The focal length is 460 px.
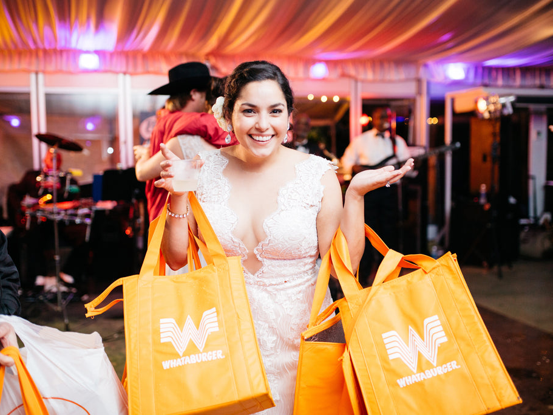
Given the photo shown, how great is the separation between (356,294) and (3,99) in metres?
6.69

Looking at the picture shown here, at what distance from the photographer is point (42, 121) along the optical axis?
630 cm

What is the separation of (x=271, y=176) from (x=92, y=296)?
411 cm

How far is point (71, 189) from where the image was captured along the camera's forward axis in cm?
528

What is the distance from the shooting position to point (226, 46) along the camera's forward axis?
5.82 m

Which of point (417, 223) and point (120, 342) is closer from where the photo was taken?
point (120, 342)

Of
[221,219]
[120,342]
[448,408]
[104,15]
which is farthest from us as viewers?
[104,15]

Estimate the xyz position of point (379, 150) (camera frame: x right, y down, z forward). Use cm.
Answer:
(133, -74, 597)

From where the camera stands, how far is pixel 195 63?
271 cm

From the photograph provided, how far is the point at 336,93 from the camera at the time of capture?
279 inches

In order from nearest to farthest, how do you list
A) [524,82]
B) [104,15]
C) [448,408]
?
[448,408], [104,15], [524,82]

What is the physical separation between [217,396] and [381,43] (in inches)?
220

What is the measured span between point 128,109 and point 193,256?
553 centimetres

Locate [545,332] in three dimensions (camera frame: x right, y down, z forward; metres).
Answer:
(2.26, 1.05, 3.88)

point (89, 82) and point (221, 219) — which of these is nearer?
point (221, 219)

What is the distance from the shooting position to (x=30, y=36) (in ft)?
17.5

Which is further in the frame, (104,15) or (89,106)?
(89,106)

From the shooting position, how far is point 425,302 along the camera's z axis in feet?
4.02

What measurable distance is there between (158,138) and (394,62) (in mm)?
5211

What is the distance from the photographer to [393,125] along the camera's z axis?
20.9 ft

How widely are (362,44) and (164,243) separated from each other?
513 centimetres

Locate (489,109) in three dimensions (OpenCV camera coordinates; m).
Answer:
(2.74, -1.26, 5.93)

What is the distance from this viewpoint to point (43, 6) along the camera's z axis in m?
4.50
